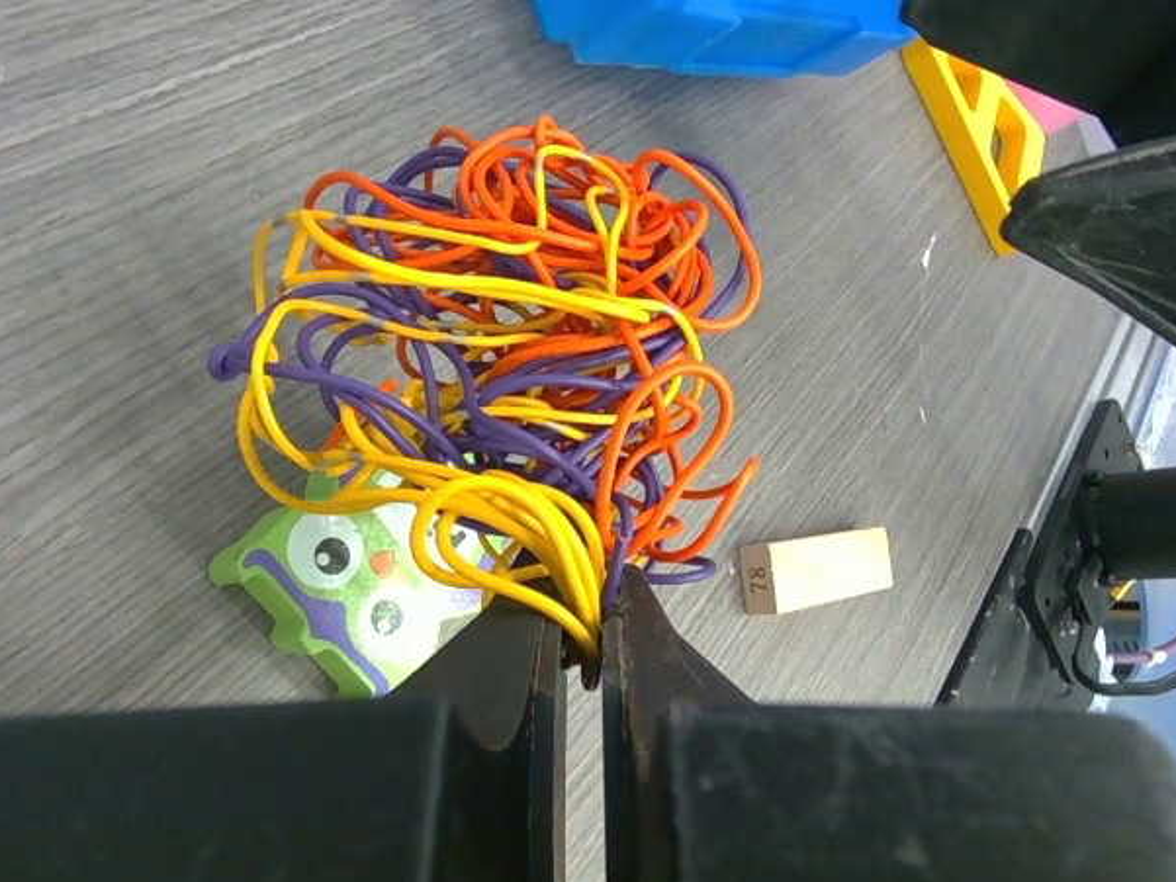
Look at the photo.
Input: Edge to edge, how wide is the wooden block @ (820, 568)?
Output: Just about 0.025 meters.
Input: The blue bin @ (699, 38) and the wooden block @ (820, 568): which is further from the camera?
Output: The wooden block is the farther one.
